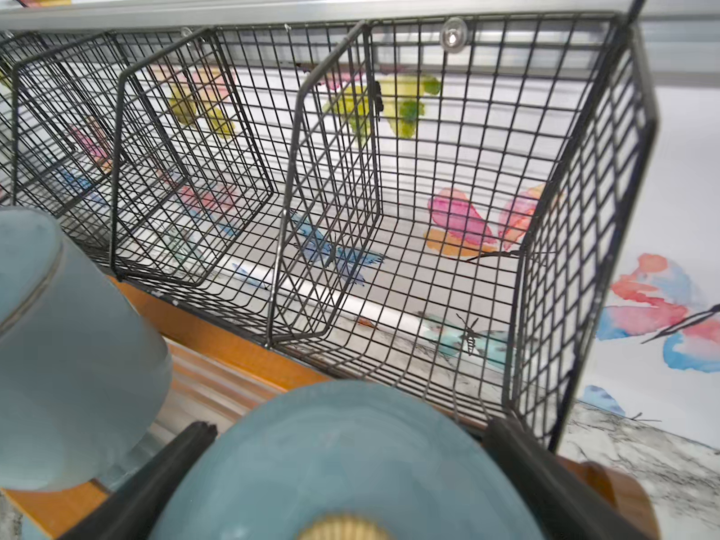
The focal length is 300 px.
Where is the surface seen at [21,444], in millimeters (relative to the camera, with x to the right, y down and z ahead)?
(-118, 57, 98)

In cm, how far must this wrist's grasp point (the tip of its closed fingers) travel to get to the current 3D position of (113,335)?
10.4

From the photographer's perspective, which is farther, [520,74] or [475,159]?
[475,159]

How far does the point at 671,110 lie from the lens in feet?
0.59

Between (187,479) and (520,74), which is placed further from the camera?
(520,74)

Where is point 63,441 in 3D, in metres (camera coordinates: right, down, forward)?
(-0.113, 0.061, 0.108)

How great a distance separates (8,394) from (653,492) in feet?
1.75

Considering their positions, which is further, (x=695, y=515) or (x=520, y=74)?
(x=695, y=515)

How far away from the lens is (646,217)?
0.742 feet

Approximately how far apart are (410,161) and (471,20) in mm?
109

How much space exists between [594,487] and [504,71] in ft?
0.58

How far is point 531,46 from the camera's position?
5.79 inches

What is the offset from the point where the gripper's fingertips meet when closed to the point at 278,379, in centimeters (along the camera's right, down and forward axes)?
(-4.1, 0.1, 5.6)

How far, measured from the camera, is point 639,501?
0.11 m

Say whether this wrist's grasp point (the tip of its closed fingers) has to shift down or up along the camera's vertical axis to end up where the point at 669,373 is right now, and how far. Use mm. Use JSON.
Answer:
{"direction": "down", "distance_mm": 46}

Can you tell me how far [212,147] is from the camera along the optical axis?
337 millimetres

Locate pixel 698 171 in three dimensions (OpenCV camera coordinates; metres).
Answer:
(0.206, -0.056, 0.196)

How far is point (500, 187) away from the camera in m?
0.24

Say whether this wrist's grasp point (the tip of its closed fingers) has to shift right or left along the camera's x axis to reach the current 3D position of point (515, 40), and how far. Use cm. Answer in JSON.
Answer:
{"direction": "right", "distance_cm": 7.5}

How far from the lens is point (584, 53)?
0.14m

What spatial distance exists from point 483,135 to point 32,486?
10.92 inches

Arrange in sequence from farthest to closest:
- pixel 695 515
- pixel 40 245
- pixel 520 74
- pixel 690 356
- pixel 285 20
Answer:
pixel 695 515, pixel 690 356, pixel 285 20, pixel 520 74, pixel 40 245

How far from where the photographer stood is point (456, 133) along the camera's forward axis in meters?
0.22

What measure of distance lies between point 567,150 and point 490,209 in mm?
87

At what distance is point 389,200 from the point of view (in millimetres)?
289

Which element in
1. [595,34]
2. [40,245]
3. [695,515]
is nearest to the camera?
[40,245]

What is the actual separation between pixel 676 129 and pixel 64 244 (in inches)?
12.17
